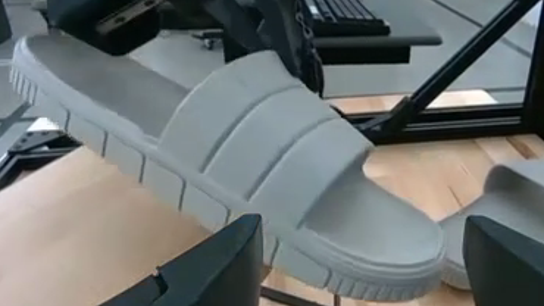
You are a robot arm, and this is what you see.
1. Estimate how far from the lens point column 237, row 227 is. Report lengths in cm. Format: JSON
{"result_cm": 9.8}
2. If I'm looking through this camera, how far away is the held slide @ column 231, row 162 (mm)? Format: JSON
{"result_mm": 211}
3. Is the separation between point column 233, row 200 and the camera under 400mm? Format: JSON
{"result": true}
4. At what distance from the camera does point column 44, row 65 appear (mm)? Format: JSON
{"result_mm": 238}
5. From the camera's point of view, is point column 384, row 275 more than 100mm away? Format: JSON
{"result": true}
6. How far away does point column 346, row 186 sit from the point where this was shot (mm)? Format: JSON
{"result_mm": 222}
